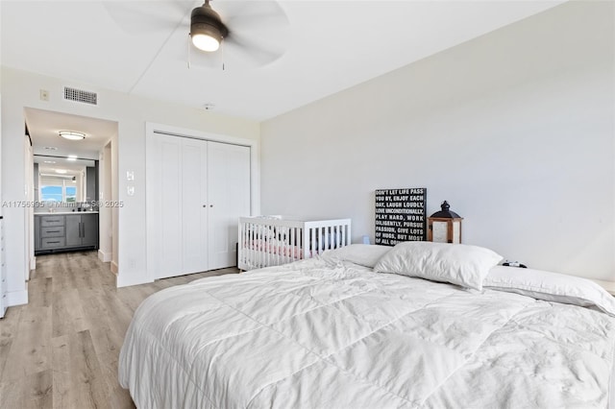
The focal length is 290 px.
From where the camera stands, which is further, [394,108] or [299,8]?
[394,108]

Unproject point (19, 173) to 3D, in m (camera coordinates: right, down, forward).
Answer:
(-2.91, -0.32, 2.91)

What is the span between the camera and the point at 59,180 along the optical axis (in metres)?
6.58

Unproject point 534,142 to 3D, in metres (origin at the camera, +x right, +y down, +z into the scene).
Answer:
(1.60, -0.44, 2.03)

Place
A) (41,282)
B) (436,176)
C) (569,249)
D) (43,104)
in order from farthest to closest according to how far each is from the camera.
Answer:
(41,282)
(43,104)
(436,176)
(569,249)

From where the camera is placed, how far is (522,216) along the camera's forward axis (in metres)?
2.09

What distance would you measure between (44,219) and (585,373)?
25.1ft

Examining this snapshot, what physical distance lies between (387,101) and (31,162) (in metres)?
5.59

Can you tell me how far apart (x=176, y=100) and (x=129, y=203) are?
1438 mm

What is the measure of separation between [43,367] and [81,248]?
526cm

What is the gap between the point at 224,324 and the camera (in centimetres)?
111

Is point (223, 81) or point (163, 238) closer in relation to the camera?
point (223, 81)

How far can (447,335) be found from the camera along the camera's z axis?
40.6 inches

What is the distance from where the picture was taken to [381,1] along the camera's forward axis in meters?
1.91

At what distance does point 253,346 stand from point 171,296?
0.68 metres

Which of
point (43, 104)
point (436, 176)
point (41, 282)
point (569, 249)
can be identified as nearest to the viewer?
point (569, 249)

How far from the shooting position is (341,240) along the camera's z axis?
3141 millimetres

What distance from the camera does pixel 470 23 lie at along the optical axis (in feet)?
7.04

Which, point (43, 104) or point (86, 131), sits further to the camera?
point (86, 131)

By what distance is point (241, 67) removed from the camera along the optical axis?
2.78 metres

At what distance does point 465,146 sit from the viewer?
7.78 feet

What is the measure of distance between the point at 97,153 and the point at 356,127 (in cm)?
558

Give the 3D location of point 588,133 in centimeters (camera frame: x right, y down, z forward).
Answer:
(179, -45, 183)
